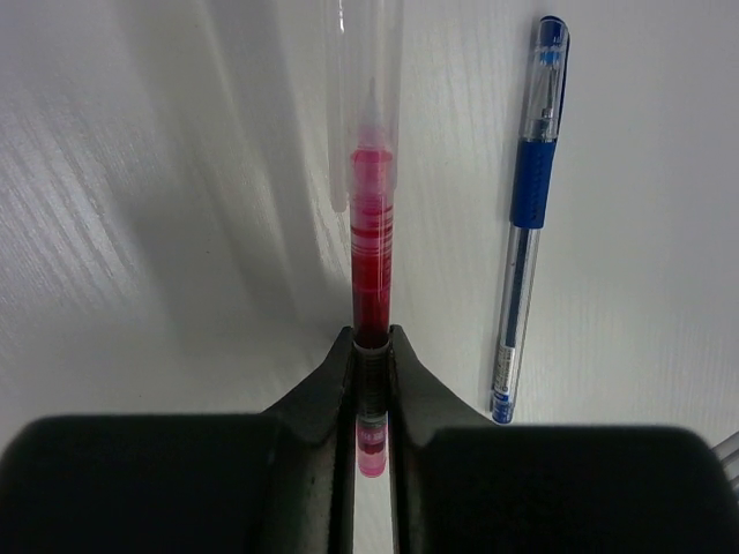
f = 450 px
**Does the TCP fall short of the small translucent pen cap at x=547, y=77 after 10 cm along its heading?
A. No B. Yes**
A. No

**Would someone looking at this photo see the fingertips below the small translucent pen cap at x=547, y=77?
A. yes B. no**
A. yes

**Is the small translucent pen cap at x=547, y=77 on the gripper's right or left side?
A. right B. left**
A. right

